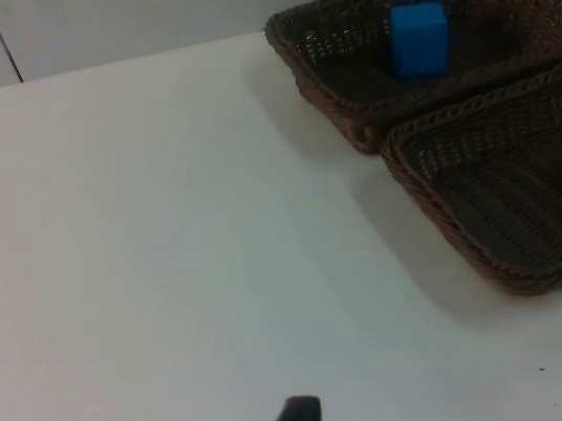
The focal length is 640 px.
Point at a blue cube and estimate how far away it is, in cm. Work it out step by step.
Position in the image: (418, 39)
Edge pixels: (391, 42), (446, 39)
Apparent span = √((446 - 391)² + (42 - 39)²) = 55 px
True span ≈ 5.4 cm
Depth = focal length × true span / apparent span = 640 × 5.4 / 55 = 62.8 cm
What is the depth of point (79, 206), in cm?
57.1
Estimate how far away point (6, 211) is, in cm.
57.0
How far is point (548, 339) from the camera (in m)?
0.467
